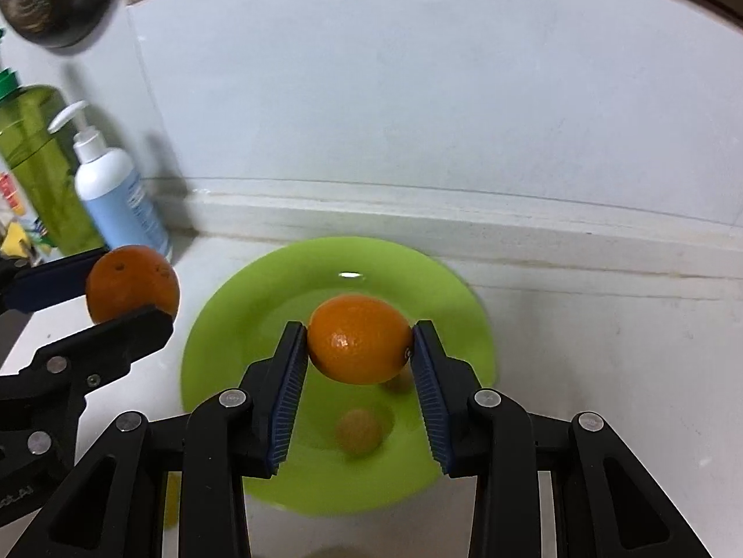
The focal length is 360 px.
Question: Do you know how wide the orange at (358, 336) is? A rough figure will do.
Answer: 0.03 metres

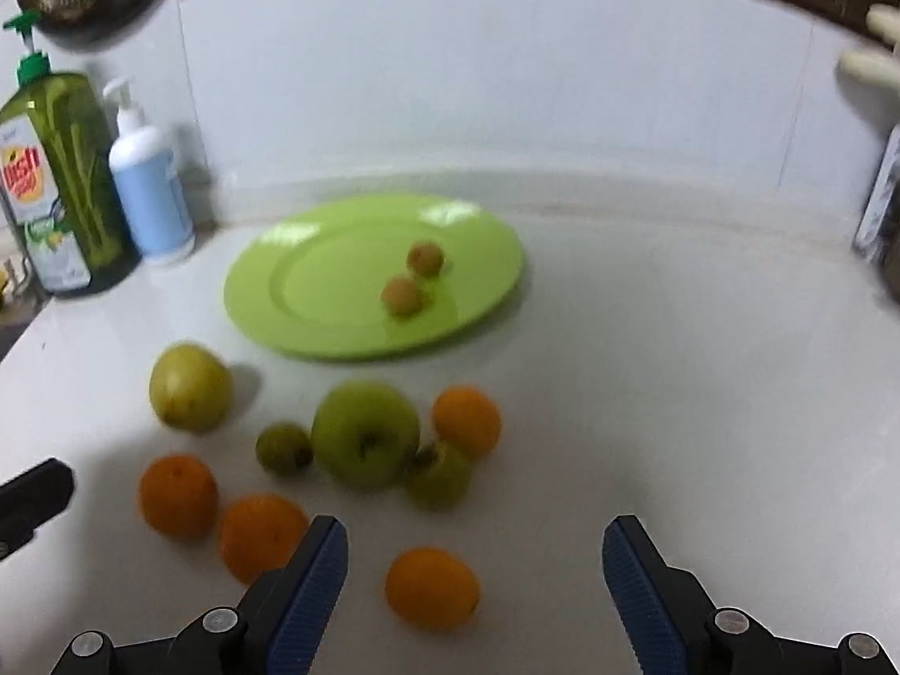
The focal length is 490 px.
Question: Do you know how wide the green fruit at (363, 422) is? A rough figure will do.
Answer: 0.05 metres

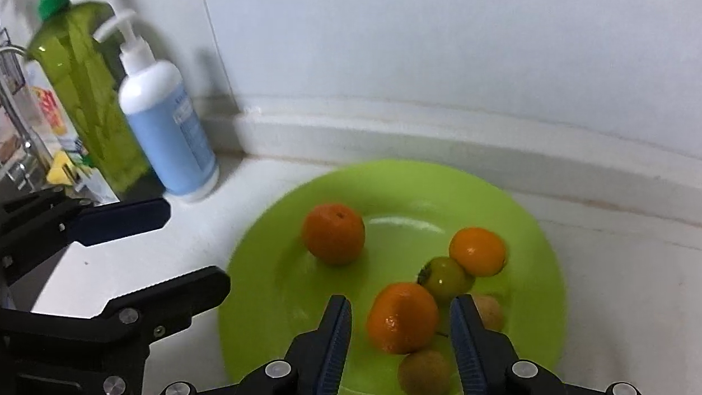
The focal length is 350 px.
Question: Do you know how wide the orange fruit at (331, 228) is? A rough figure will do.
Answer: 0.04 metres

